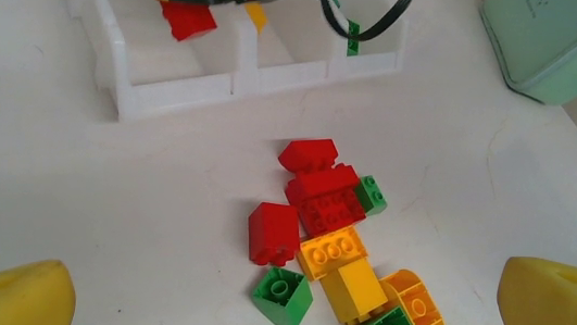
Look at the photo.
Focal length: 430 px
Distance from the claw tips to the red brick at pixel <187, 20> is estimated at 11in.
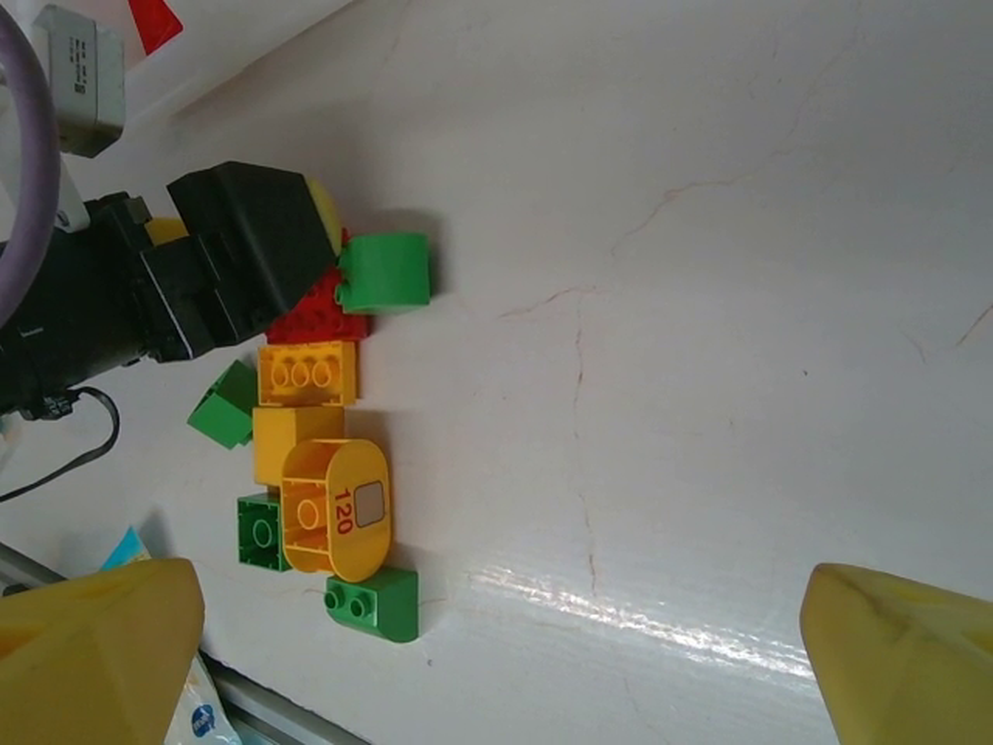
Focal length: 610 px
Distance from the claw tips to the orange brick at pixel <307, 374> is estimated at 9in.
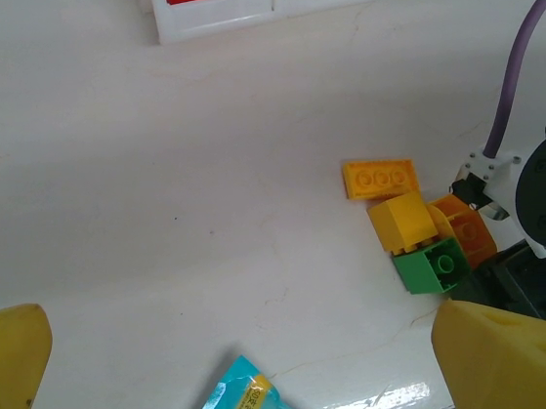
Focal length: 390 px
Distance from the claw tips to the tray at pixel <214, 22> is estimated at 11in.
